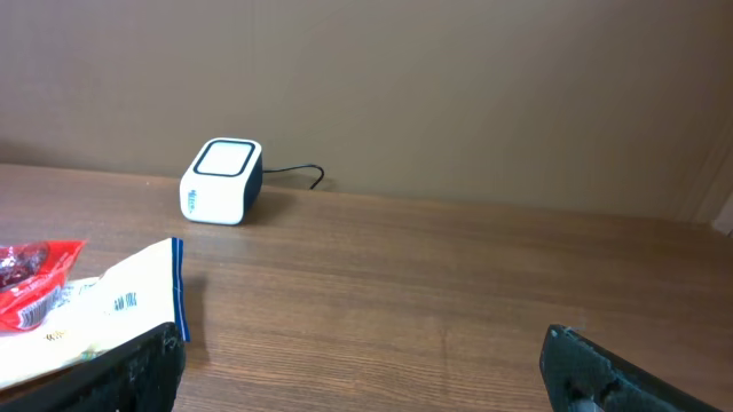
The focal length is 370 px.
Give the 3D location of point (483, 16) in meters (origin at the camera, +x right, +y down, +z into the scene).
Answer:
(0.167, -0.261, 0.512)

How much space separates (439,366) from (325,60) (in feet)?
1.461

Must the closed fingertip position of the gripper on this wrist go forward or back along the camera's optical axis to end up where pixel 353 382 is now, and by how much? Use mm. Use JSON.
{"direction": "forward", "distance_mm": 202}

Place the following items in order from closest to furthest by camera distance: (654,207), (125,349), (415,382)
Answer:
1. (125,349)
2. (415,382)
3. (654,207)

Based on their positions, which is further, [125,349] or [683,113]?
[683,113]

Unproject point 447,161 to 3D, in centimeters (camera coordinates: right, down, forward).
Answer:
(13.7, -7.0, 60.6)

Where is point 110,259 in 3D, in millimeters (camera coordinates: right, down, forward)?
(-290, 63, 423)

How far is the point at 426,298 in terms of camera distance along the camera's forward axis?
1.300 ft

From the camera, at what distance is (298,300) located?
38.2 cm

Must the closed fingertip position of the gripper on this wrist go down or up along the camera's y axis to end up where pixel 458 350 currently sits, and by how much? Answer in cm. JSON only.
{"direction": "down", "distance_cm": 9.7}

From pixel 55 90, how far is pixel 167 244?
0.456 metres

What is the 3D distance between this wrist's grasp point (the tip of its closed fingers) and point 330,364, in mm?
240

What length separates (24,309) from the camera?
0.905ft

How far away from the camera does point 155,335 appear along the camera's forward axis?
0.083 metres

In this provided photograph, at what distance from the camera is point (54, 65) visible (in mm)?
597

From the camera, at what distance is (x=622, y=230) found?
56.6 cm

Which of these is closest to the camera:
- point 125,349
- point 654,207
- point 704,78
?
point 125,349

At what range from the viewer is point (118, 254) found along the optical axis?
0.433 meters

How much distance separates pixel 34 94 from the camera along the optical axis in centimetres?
62.1

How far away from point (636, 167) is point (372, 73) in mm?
439

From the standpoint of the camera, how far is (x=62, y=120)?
637 millimetres

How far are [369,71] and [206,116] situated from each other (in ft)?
0.912

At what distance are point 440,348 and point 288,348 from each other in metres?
0.136

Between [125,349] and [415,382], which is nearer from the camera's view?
[125,349]

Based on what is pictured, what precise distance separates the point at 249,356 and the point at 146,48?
512 mm

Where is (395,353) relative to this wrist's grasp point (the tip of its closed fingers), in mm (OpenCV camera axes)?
(29, 96, 232)
